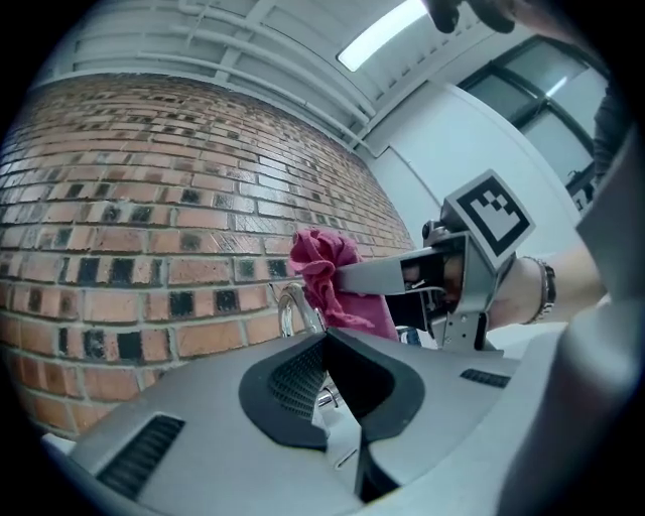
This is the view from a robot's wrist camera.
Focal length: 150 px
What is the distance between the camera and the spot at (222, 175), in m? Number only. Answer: 0.355
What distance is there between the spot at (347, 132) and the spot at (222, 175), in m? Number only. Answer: 1.587
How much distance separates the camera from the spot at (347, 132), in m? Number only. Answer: 1.367
